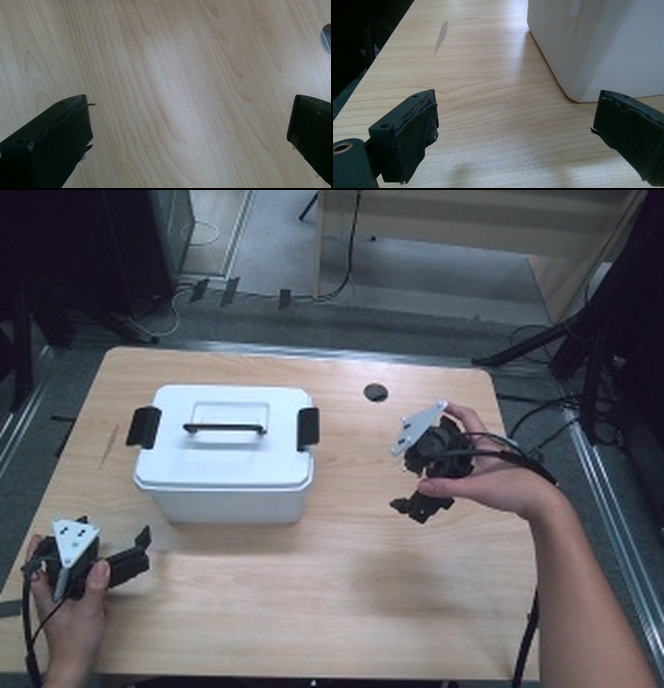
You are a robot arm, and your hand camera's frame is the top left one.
I'd like the distance from the camera to pixel [51, 18].
22.0 centimetres.
Let me know the depth of pixel [153, 122].
22.8 centimetres.
Pixel [288, 73] closer than pixel [115, 70]?
No.
